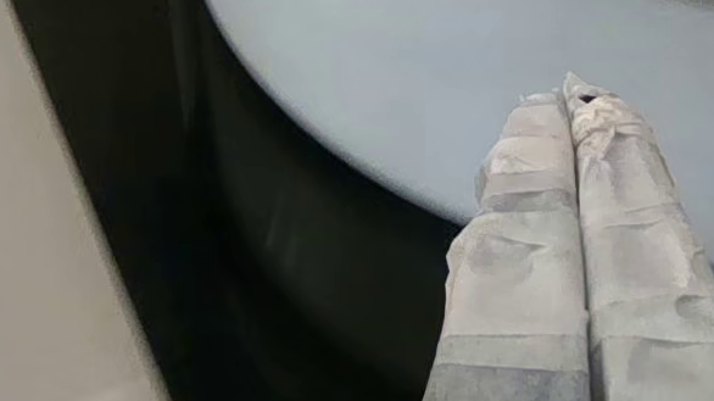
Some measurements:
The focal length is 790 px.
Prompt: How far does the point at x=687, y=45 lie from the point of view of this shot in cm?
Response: 15.1 centimetres.

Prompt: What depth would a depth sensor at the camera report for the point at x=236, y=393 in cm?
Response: 20.2 centimetres.

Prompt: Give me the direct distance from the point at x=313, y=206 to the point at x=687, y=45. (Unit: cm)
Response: 12.0 centimetres.

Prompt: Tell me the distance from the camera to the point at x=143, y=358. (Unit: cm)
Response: 20.8 centimetres.

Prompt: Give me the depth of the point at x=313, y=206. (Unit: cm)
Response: 23.5 centimetres.

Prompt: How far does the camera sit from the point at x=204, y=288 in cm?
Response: 21.9 centimetres.

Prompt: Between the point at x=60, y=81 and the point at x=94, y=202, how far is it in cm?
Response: 5.1 centimetres.

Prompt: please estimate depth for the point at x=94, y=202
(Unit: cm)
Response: 23.4 centimetres.

